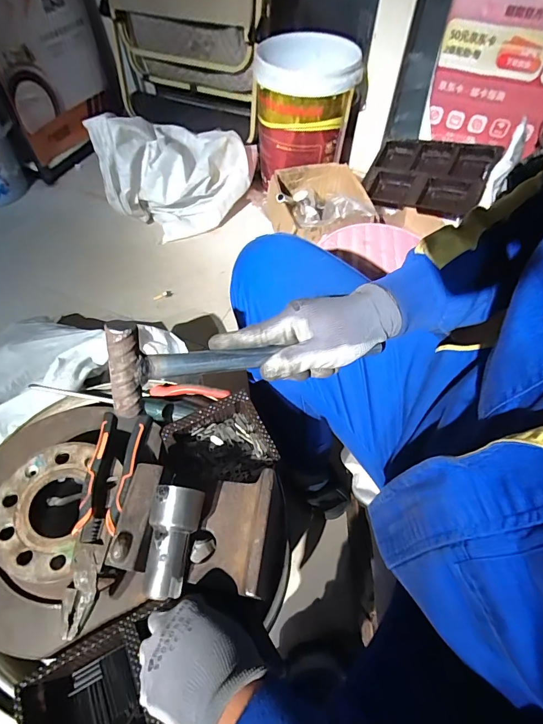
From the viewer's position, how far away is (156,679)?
0.254m

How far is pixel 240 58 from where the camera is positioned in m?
1.176

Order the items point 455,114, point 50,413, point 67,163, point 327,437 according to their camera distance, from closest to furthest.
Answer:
point 50,413, point 327,437, point 455,114, point 67,163

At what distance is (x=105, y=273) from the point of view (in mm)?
1133

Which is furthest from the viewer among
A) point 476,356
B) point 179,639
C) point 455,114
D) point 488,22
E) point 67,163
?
point 67,163

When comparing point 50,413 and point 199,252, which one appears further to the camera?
point 199,252

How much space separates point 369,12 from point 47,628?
71.09 inches

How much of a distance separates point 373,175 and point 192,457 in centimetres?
102.4

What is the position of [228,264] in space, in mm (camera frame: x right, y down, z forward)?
(-133, -272, 1176)

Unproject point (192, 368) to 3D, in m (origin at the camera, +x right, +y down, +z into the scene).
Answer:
(-0.070, 0.010, 0.328)

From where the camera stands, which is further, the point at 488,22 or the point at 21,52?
the point at 21,52

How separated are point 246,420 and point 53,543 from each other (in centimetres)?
24.8

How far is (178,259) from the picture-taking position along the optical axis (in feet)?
3.831

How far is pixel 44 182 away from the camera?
1334 millimetres

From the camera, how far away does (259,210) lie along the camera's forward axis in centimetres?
126.3

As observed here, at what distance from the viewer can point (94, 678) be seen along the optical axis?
322mm

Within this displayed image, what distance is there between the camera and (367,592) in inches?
25.67

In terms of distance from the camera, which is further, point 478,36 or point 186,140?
point 186,140

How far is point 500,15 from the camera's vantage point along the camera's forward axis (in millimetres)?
905

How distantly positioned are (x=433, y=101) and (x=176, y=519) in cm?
120.0

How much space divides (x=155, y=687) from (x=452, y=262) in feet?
1.392

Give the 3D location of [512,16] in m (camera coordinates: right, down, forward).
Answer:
(0.484, -0.685, 0.898)

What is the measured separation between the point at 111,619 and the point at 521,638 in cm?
35.1
